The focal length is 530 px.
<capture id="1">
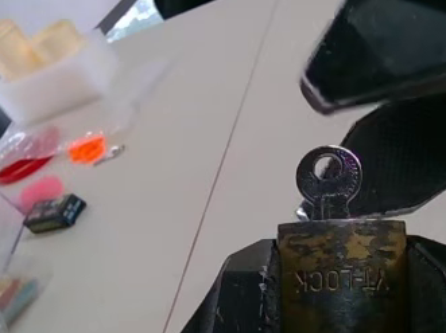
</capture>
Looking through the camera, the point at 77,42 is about 622 millimetres away.
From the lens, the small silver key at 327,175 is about 102 millimetres away.
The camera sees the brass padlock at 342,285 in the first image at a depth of 88 millimetres.
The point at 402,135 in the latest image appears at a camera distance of 113 millimetres.
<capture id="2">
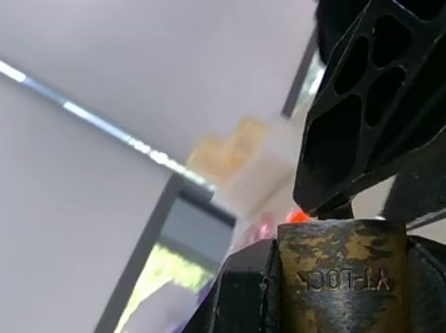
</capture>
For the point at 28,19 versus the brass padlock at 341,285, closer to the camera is the brass padlock at 341,285.
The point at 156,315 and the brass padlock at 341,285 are 403 millimetres apart.
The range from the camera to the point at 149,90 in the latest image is 1090 millimetres.
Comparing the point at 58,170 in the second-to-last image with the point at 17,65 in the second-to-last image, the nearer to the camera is the point at 58,170 in the second-to-last image.
